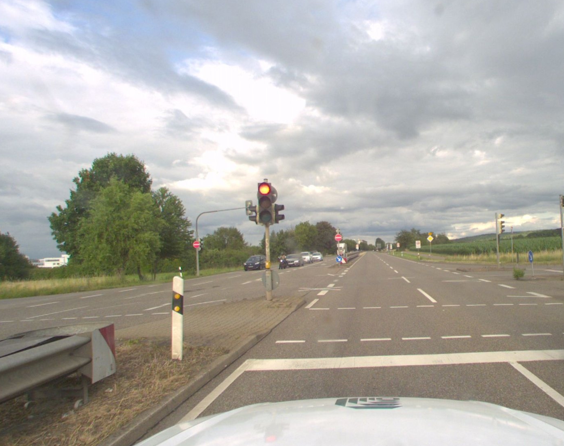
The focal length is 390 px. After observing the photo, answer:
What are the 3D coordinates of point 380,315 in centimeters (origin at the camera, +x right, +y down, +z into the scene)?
(229, 210, 869)

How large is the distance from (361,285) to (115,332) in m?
13.2

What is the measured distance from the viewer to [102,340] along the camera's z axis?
4.33m

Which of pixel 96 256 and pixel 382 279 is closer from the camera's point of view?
pixel 382 279

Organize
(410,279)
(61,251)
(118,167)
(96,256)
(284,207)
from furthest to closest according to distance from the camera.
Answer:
(118,167) > (61,251) > (96,256) > (410,279) > (284,207)

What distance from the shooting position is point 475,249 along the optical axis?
52.0 metres

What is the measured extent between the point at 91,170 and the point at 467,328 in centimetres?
4121

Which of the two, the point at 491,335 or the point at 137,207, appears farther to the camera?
the point at 137,207

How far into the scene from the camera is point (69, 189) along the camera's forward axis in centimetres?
4081

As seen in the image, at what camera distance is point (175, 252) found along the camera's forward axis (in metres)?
42.2

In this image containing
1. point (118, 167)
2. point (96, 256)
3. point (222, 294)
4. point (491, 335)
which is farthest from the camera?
point (118, 167)

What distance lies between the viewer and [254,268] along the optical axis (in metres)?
42.8

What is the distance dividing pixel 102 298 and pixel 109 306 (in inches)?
203

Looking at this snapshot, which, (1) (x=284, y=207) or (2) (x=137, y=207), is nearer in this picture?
(1) (x=284, y=207)

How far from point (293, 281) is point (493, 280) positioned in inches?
404

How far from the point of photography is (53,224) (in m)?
40.2

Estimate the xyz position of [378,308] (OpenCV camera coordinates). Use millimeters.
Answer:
(2516, 2185, 9758)

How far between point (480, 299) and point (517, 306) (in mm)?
1585

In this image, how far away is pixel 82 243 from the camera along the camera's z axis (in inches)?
1374

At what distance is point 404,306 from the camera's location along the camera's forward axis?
9816 millimetres

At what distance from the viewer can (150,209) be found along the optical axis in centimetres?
3678

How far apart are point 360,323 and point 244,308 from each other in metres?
3.66

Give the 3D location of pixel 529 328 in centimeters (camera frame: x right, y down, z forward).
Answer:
(456, 191, 643)
